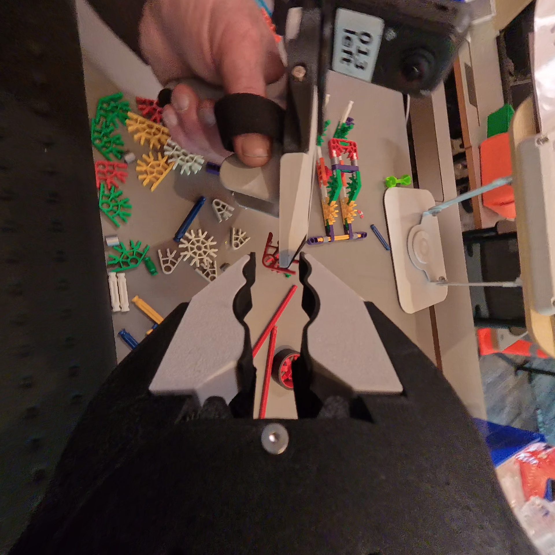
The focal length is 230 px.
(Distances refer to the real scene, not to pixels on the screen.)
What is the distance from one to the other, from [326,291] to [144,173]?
8.58 inches

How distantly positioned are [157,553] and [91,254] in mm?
208

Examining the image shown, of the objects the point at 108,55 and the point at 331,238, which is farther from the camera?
the point at 331,238

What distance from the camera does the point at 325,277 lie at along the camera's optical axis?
10.9cm

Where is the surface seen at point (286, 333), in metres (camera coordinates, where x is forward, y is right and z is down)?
(0.288, 0.011, 0.069)

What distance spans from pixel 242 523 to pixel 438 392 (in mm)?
55

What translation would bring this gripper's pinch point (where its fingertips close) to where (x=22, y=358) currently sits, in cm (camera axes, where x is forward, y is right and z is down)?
(0.6, -17.4, 7.0)

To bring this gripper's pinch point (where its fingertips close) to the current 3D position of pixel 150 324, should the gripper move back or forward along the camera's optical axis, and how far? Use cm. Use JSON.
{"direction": "forward", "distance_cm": 6.3}

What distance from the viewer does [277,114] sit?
133mm

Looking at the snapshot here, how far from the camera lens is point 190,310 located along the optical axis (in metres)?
0.089

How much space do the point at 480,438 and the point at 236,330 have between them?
69 millimetres

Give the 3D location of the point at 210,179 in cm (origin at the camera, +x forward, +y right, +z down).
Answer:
(25.2, -7.3, -10.6)

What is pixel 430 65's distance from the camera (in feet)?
0.483

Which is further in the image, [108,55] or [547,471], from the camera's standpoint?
[547,471]

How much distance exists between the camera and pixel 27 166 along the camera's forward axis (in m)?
0.167

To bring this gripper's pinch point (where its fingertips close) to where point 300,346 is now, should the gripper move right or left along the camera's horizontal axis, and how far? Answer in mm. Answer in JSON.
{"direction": "right", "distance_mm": 28}

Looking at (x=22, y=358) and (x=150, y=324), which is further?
(x=150, y=324)

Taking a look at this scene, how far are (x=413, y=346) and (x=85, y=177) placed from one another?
9.86 inches

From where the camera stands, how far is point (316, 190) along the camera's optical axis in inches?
12.92

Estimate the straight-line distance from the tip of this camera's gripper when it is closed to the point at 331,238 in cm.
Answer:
19.2

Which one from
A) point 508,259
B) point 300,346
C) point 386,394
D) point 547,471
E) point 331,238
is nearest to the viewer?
point 386,394

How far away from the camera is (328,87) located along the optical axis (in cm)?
35.3

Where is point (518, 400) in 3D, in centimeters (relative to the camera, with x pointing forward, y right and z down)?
(313.2, 324.1, 165.9)

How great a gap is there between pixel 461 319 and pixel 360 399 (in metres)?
0.591

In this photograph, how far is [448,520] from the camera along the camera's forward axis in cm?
3.9

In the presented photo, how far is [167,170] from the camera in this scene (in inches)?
8.93

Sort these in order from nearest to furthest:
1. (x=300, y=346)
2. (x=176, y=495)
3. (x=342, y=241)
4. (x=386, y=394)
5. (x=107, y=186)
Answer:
(x=176, y=495), (x=386, y=394), (x=107, y=186), (x=300, y=346), (x=342, y=241)
